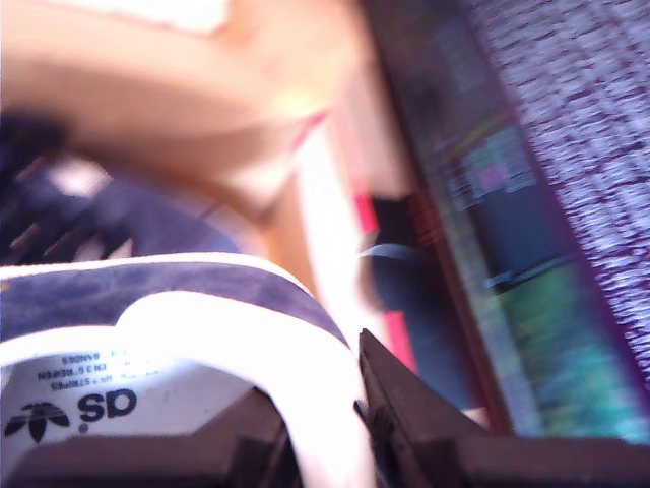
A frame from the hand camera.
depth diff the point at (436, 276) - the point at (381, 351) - 12.8 cm
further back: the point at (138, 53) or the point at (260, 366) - the point at (138, 53)
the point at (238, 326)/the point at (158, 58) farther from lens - the point at (158, 58)
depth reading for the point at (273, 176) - 30.7 cm
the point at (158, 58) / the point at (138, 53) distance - 1.2 cm
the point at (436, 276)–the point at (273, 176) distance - 13.0 cm
